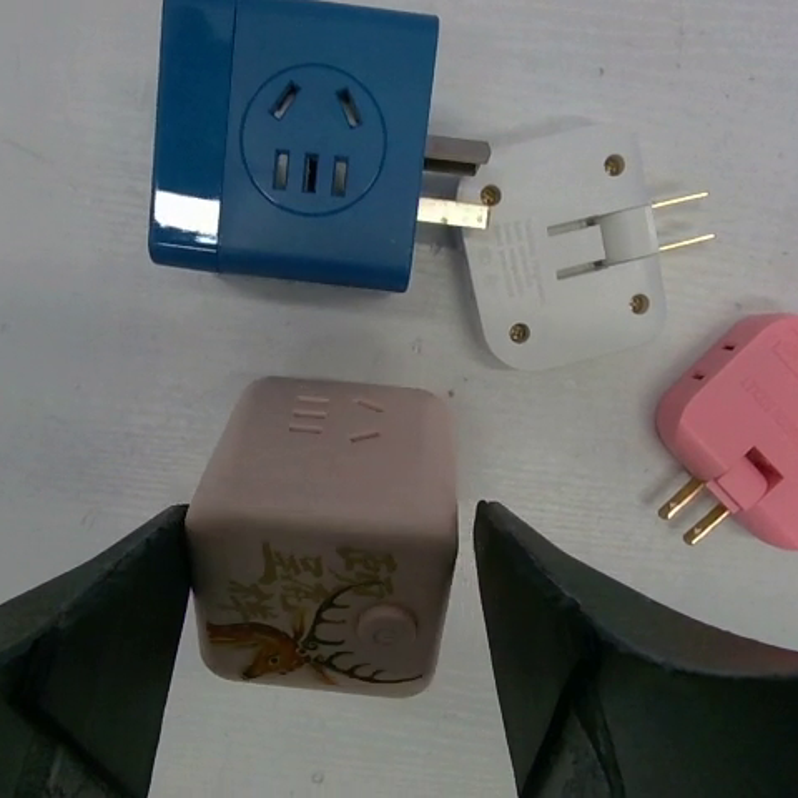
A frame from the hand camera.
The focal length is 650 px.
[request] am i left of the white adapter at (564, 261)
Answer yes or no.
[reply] Yes
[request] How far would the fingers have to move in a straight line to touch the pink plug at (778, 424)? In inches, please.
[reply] 5.4 inches
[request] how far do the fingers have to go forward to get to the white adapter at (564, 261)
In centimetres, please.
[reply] 7.2 centimetres
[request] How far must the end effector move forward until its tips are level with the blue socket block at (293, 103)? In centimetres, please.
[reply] 5.7 centimetres
